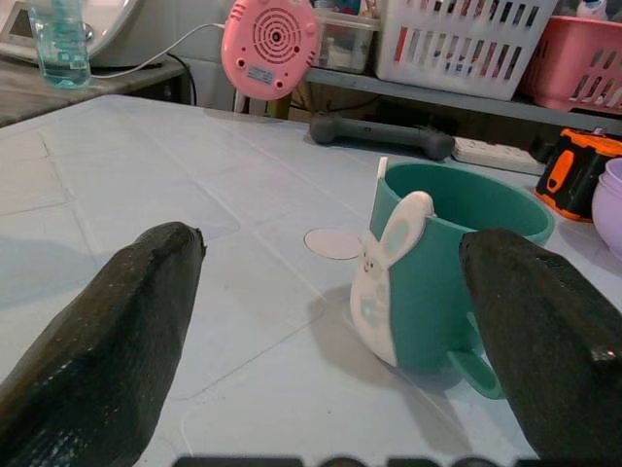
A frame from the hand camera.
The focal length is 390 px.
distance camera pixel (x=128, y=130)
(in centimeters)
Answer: roughly 47.2 cm
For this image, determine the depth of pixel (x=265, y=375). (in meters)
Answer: roughly 0.190 m
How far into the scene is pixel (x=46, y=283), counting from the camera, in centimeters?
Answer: roughly 22.2 cm
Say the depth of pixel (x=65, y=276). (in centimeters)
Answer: roughly 22.9 cm
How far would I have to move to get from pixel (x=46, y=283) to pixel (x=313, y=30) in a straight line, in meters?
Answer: roughly 0.460 m
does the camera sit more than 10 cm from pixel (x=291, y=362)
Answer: yes
